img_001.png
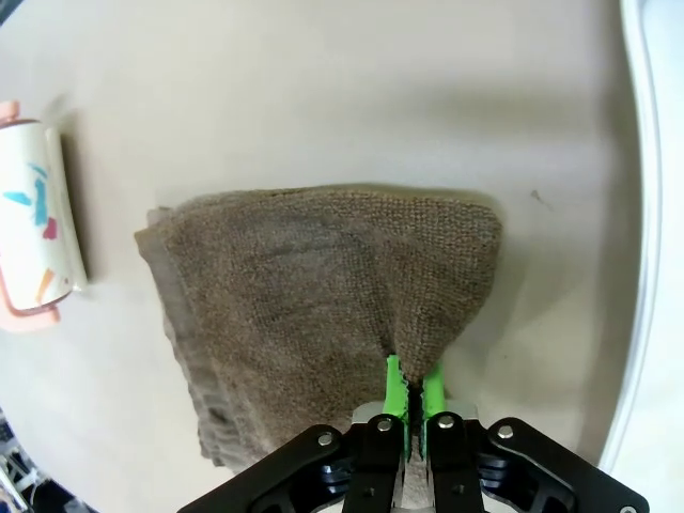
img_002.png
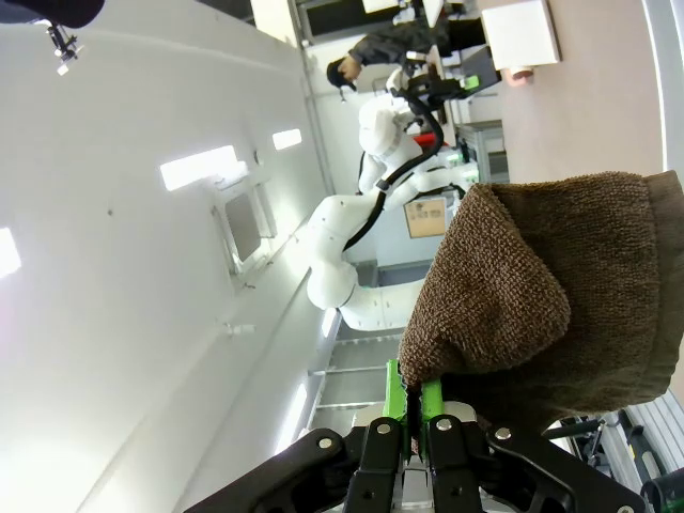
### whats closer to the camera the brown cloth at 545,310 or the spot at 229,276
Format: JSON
{"value": "brown cloth at 545,310"}

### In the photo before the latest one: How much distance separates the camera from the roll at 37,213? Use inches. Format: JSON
{"value_in": 6.7}

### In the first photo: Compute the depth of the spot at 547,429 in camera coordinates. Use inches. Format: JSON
{"value_in": 5.6}

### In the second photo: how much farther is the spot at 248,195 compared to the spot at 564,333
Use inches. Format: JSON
{"value_in": 127.1}

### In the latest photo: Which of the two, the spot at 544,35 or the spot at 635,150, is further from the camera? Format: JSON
{"value": "spot at 544,35"}

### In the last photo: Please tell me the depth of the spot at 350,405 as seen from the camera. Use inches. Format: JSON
{"value_in": 145.3}

